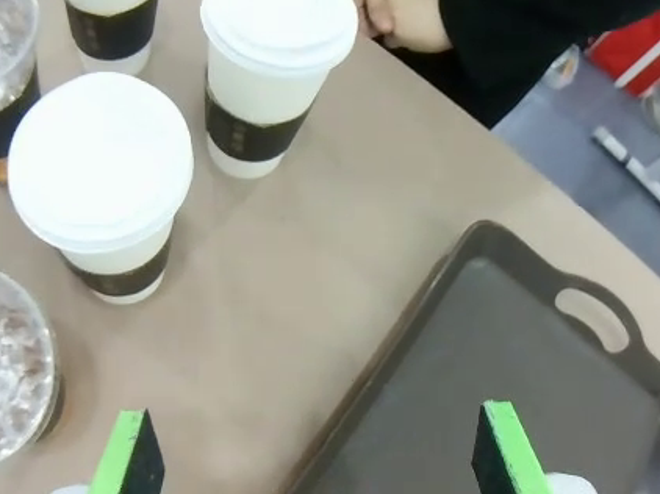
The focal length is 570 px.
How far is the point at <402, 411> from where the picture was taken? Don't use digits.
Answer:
Forty centimetres
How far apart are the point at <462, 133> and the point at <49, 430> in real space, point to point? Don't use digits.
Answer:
Forty-two centimetres
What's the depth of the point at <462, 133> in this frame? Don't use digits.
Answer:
Fifty-one centimetres
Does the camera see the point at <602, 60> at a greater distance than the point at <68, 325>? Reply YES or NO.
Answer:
YES
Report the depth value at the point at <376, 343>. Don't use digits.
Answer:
Forty-two centimetres
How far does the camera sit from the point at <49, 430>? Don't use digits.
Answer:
Thirty-four centimetres
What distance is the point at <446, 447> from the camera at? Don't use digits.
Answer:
Forty centimetres
